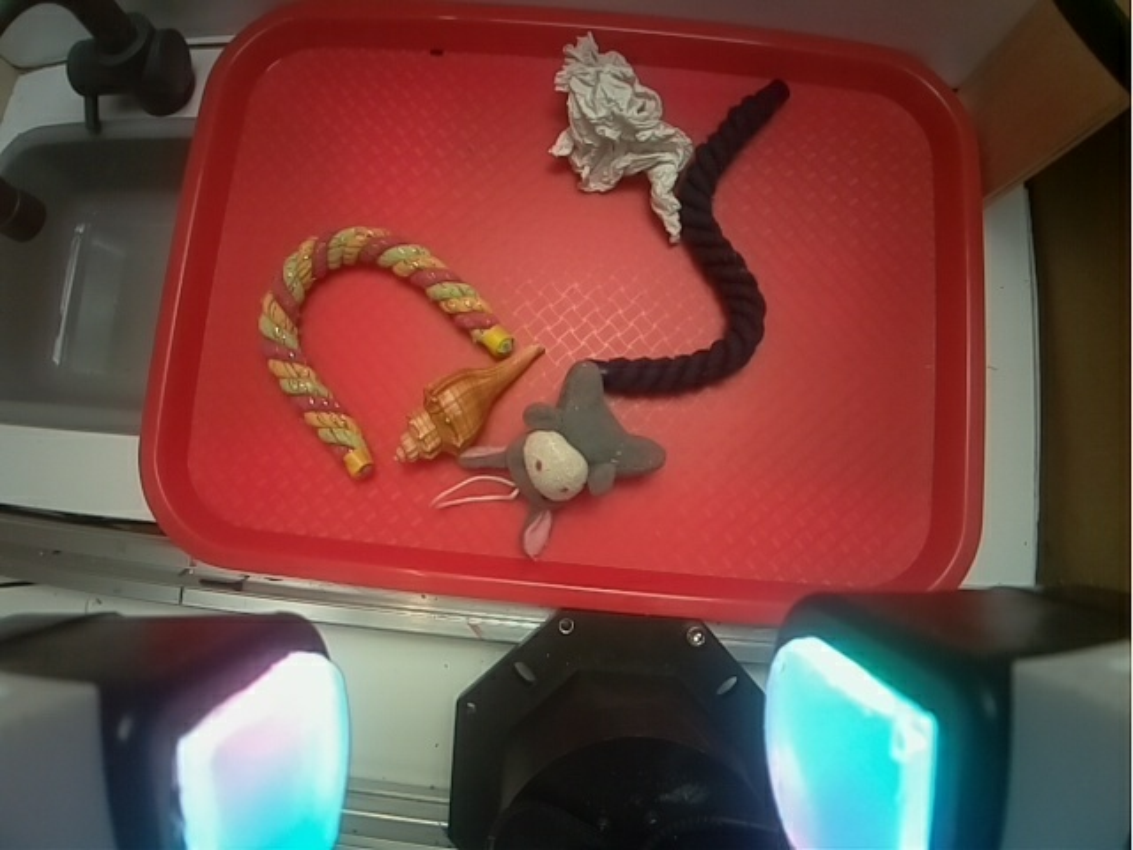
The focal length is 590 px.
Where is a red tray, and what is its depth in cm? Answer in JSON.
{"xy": [827, 468], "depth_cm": 28.8}
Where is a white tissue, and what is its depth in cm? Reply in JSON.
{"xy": [615, 137], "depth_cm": 28.2}
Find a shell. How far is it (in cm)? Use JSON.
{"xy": [447, 424], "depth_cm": 26.6}
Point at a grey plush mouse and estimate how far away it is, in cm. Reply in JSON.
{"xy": [576, 450], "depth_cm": 26.0}
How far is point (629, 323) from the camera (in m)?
0.29
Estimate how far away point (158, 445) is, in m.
0.28
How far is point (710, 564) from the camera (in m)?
0.28
